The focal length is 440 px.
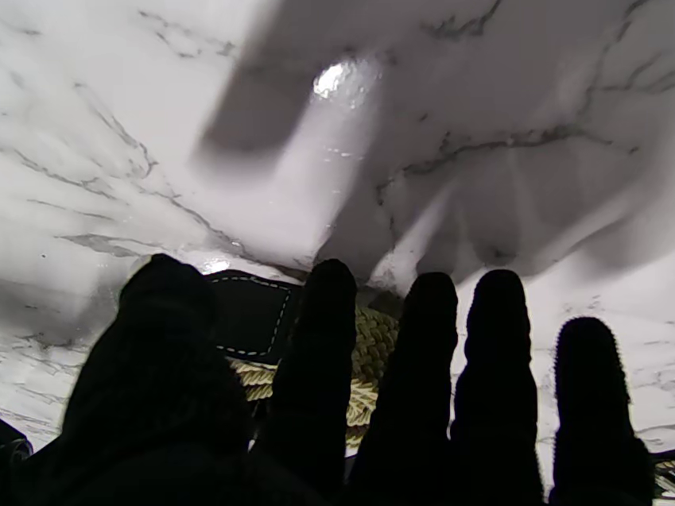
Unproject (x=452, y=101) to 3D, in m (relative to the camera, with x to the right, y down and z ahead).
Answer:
(0.028, -0.037, 0.104)

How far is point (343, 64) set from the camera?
0.339ft

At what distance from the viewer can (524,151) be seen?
0.110 m

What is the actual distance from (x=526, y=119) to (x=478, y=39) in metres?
0.024

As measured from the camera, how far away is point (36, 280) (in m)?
0.212

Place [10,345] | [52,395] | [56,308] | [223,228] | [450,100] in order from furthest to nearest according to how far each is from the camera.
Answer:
[52,395] → [10,345] → [56,308] → [223,228] → [450,100]

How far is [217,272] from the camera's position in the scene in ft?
0.554

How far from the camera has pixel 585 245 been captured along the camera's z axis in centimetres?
13.0

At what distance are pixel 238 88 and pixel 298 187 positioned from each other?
0.034 metres

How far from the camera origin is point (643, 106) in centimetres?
9.4

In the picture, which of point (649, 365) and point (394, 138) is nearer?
point (394, 138)

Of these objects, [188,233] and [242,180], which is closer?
[242,180]

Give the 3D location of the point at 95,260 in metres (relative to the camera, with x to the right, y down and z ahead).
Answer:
(-0.098, 0.003, 0.190)

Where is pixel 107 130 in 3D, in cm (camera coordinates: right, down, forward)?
(-6.6, -3.5, 13.4)

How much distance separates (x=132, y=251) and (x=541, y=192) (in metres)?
0.152

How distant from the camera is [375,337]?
0.165m

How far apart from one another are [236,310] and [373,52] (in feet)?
0.348

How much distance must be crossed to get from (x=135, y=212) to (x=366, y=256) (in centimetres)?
8.2

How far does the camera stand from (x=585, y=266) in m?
0.137

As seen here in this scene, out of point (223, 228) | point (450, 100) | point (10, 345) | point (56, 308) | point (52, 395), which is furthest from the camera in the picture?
point (52, 395)

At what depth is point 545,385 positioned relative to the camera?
0.204 m
